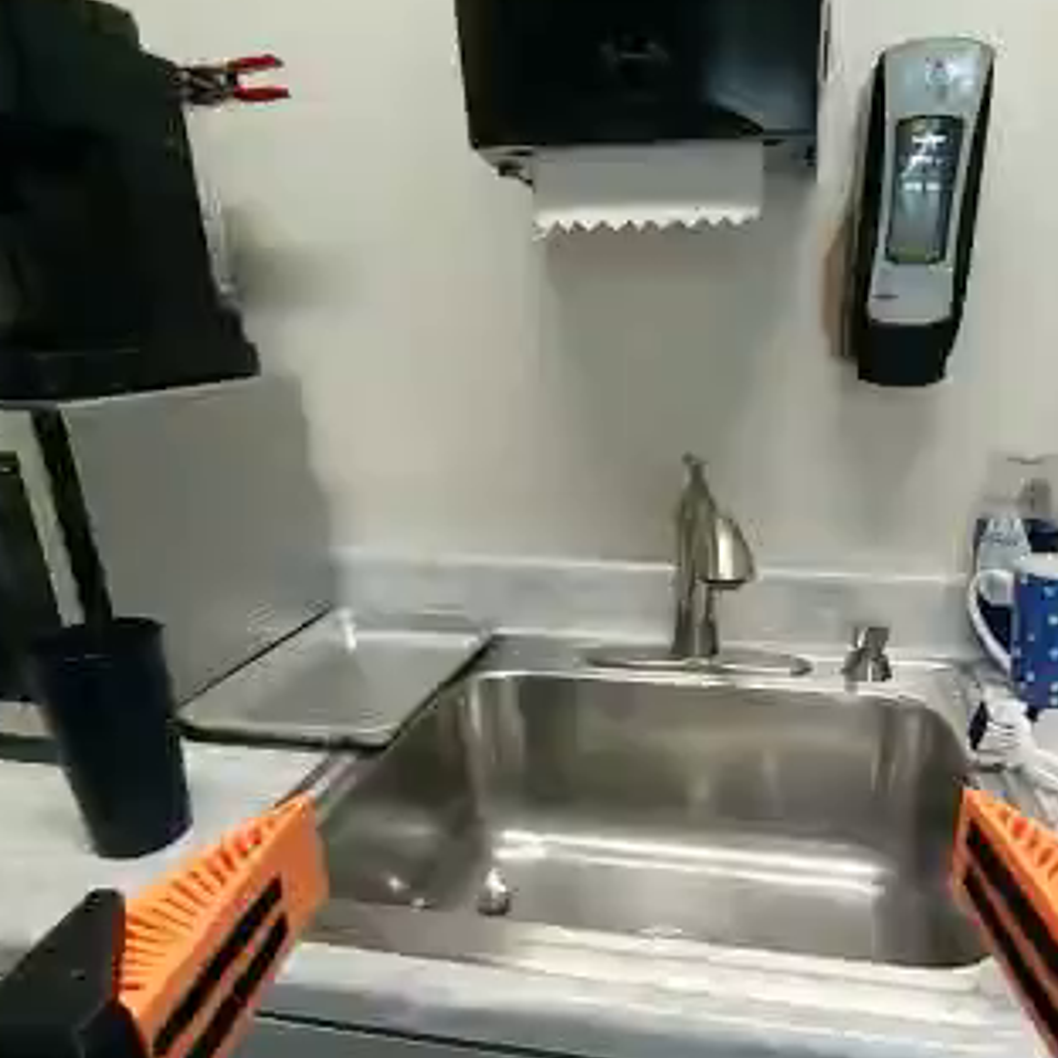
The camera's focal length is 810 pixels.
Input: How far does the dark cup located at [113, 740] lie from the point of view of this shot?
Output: 0.583 meters.
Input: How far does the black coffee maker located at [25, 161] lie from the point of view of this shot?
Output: 0.688 meters.
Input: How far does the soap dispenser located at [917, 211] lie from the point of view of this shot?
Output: 0.756 meters.
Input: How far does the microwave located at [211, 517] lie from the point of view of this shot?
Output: 0.822 meters.
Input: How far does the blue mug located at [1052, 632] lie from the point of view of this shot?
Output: 0.790 meters.
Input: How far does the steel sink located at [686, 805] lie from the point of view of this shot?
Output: 0.934 meters.
